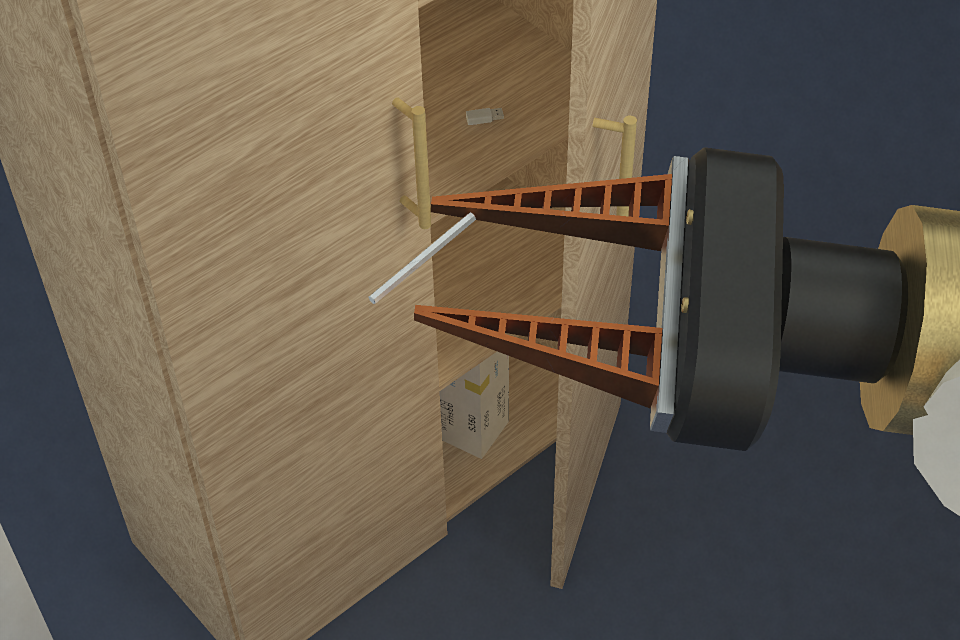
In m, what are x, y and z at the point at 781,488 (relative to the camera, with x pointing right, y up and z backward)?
(0.364, -0.204, -1.860)

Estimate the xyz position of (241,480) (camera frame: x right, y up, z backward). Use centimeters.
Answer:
(-22.5, -15.2, -145.6)

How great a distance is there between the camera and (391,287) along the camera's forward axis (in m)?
0.514

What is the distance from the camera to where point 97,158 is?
1.129m

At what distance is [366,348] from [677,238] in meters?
0.965

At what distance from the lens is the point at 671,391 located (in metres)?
0.494

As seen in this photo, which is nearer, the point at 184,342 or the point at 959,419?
the point at 959,419

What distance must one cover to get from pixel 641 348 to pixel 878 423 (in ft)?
0.277

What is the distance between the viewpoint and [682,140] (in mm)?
2262

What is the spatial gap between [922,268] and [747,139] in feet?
5.924

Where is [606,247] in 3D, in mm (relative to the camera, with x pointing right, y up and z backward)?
(123, 71, -1501)

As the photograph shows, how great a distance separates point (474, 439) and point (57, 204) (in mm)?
716

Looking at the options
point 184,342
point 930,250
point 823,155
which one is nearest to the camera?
point 930,250

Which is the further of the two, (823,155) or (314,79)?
(823,155)

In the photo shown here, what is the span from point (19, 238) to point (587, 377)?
1786 mm

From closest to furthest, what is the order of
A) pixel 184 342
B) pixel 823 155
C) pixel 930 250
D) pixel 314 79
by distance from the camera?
1. pixel 930 250
2. pixel 314 79
3. pixel 184 342
4. pixel 823 155

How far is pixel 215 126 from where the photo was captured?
45.43 inches

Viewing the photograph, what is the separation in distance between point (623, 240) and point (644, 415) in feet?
4.648

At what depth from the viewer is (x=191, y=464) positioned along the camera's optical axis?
141.1 centimetres

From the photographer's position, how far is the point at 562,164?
1731 mm

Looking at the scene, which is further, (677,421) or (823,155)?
(823,155)

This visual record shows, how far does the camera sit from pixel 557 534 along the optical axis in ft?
5.537

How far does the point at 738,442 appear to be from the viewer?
1.636ft
